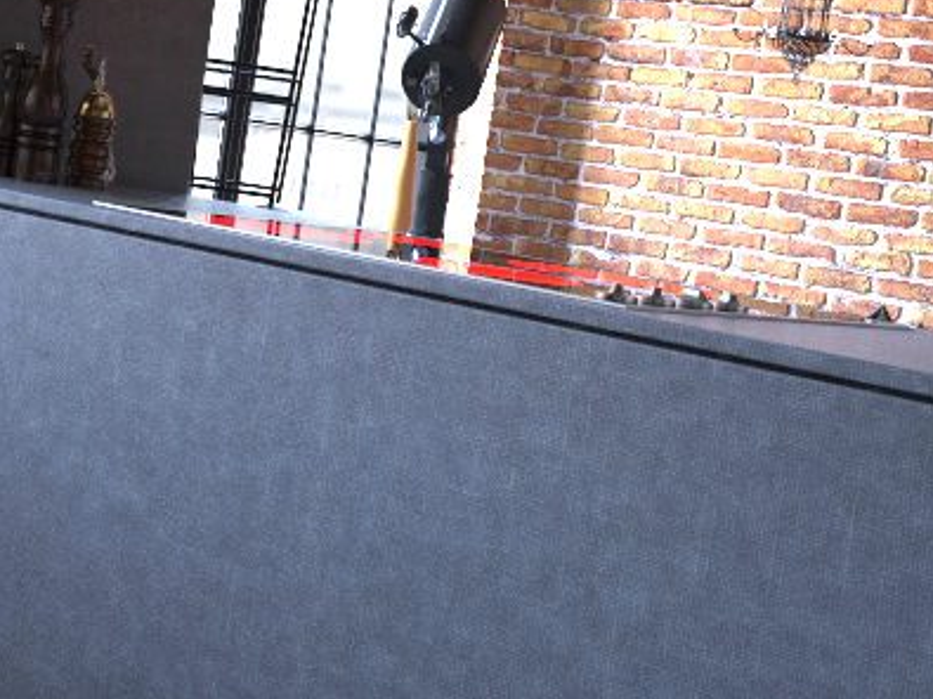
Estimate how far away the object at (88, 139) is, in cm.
289.6
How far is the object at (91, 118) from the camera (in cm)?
283.5
